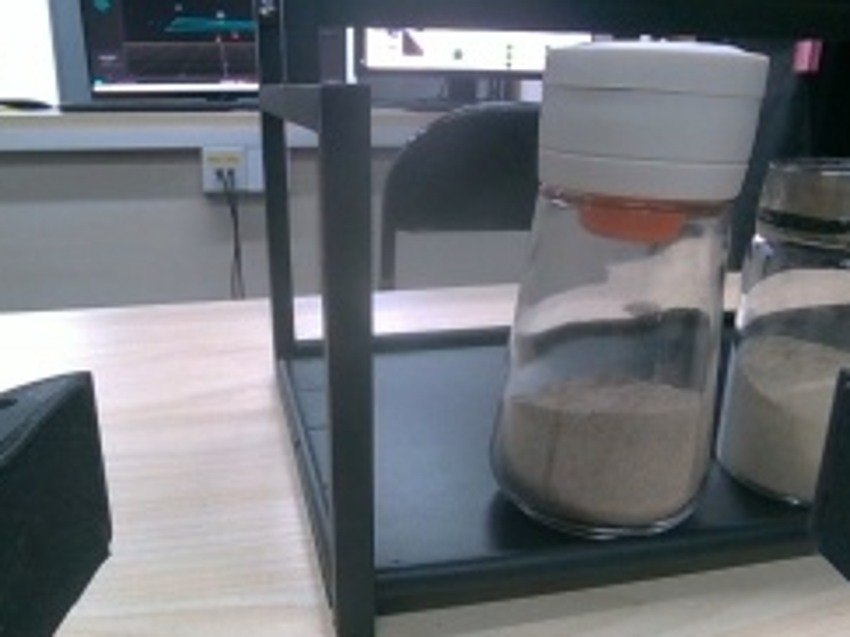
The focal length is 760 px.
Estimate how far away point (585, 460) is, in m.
0.237
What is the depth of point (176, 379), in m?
0.422
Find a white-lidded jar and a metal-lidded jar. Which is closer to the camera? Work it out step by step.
White-lidded jar: pixel (620, 306), depth ≈ 22.7 cm
Metal-lidded jar: pixel (844, 327), depth ≈ 25.8 cm
Comparison: 22.7 < 25.8
Closer to the camera: white-lidded jar
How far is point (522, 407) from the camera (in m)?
0.252
